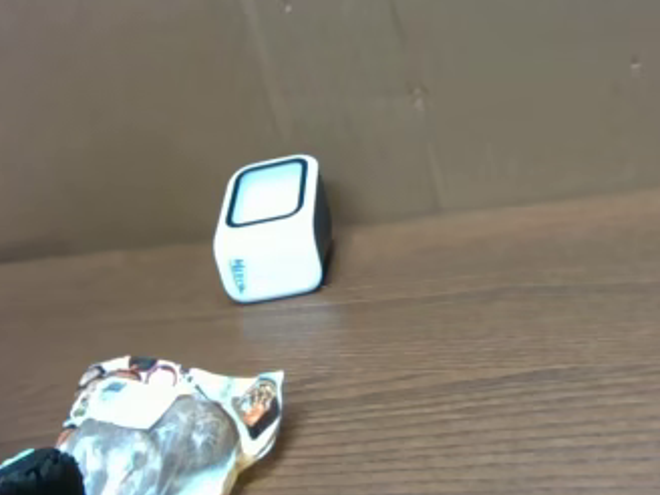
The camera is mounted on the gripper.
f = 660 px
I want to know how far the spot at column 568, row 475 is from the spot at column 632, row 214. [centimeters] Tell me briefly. That's roughly 29.6 centimetres.
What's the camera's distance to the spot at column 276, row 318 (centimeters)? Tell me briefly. I'd say 54.5 centimetres.
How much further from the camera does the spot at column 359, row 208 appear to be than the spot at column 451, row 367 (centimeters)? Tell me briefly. The gap is 25.5 centimetres.
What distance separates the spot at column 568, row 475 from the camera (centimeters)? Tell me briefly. Approximately 31.2 centimetres.
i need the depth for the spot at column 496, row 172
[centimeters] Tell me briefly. Depth: 60.4 centimetres.
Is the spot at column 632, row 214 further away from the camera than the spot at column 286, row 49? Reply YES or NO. NO
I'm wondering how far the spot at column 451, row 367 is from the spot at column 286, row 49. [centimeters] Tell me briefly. Around 35.4 centimetres.
